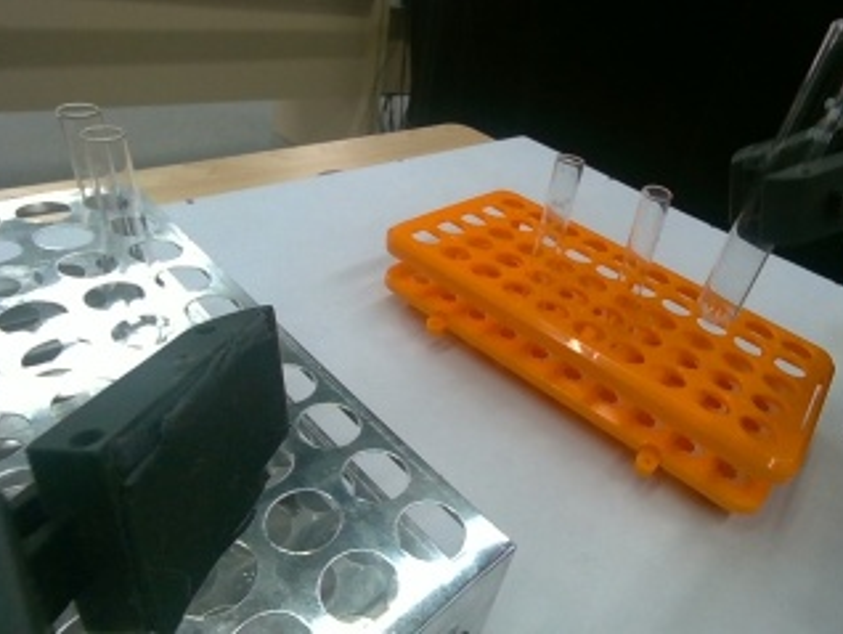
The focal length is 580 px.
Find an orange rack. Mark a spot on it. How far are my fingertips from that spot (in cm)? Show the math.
Where the fingertips would meet: at (556, 325), depth ≈ 11.2 cm
Orange rack: at (703, 393), depth ≈ 27.3 cm
Ahead = object depth - fingertip depth = 27.3 - 11.2 = 16.1 cm
Right of the fingertips ≈ 8.4 cm
Down from the fingertips ≈ 3.5 cm
Total distance = √(ahead² + right² + down²) = √(16.1² + 8.4² + 3.5²) = 18.5 cm
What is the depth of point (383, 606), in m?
0.14
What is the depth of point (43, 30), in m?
1.20
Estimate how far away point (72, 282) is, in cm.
20.2
